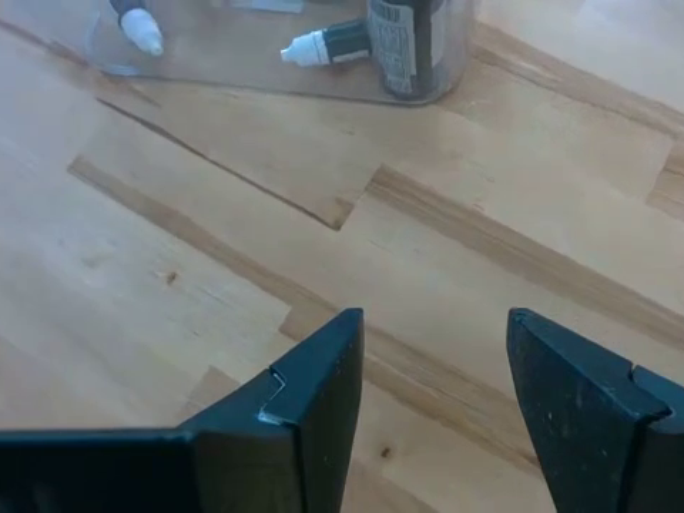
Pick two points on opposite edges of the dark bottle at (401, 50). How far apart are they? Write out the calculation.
True size ≈ 3.5 cm
Edge pixels: (372, 50), (445, 50)
Size in pixels = 445 - 372 = 73 px
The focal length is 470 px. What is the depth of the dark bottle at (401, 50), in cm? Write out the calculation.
Distance from the camera = focal length * true size / size in pixels = 470 * 3.5 / 73 = 22.5 cm
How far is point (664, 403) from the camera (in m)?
0.06
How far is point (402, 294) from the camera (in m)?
0.23
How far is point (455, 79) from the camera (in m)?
0.25
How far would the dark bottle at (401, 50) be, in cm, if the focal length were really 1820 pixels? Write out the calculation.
Distance from the camera = focal length * true size / size in pixels = 1820 * 3.5 / 73 = 87.3 cm
